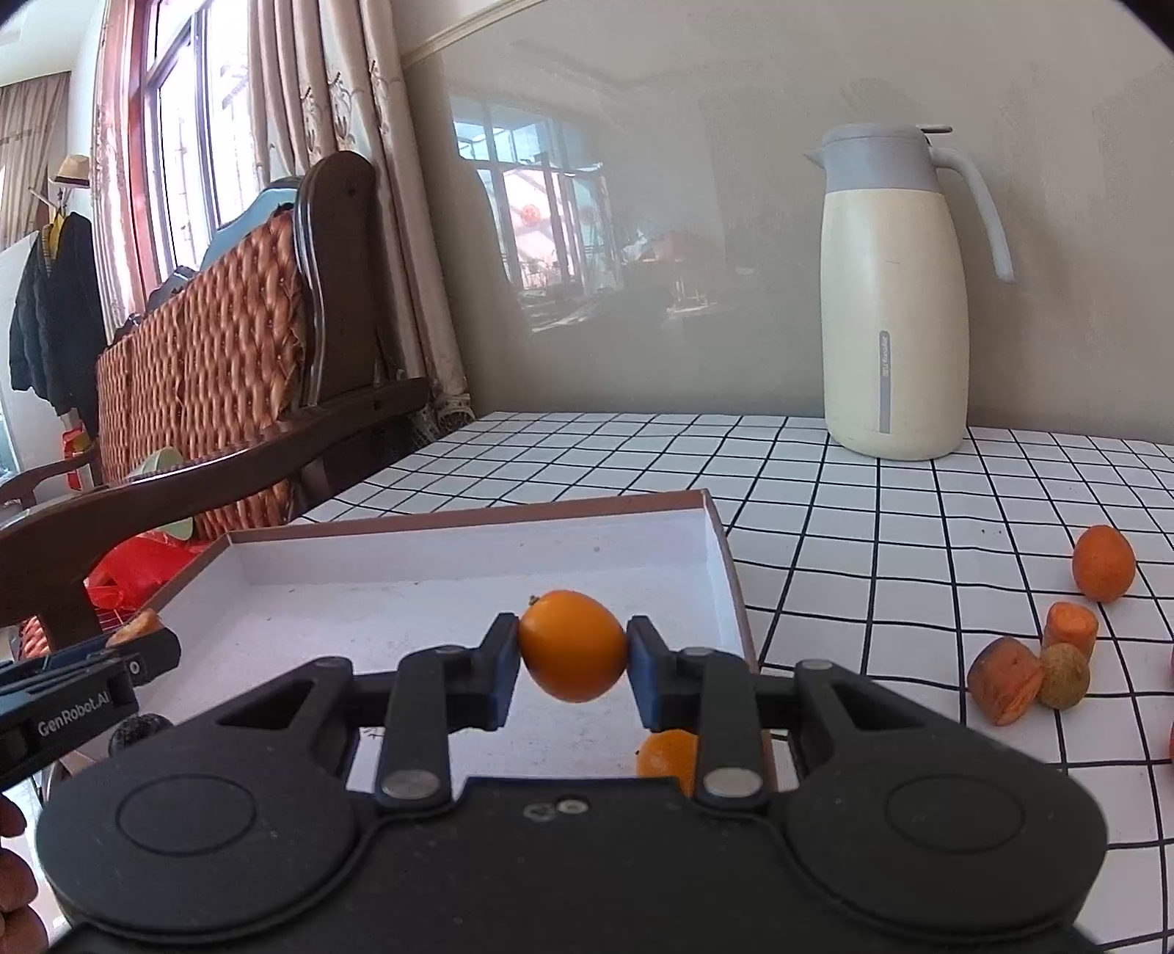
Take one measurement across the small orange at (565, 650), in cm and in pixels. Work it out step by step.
Actual span ≈ 2.4 cm
Endpoints: (535, 681), (607, 609)
Apparent span = √((607 - 535)² + (681 - 609)²) = 102 px
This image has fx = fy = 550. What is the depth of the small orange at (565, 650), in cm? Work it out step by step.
Distance from the camera = focal length · actual span / apparent span = 550 · 2.4 / 102 = 12.9 cm
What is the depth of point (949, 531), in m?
0.284
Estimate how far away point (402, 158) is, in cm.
60.4
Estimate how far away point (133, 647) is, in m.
0.164
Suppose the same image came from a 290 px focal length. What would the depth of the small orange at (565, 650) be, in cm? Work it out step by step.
Distance from the camera = focal length · actual span / apparent span = 290 · 2.4 / 102 = 6.8 cm
